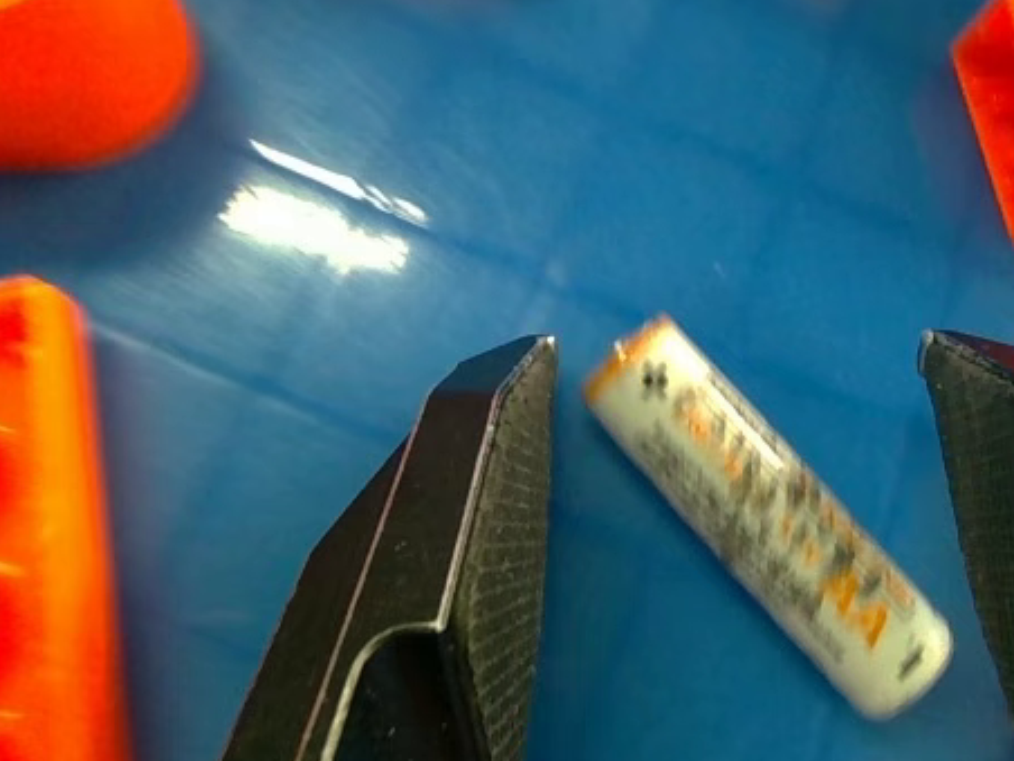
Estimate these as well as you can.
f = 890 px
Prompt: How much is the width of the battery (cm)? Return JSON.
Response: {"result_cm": 1.4}

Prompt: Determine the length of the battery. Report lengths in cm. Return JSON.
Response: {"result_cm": 5.1}

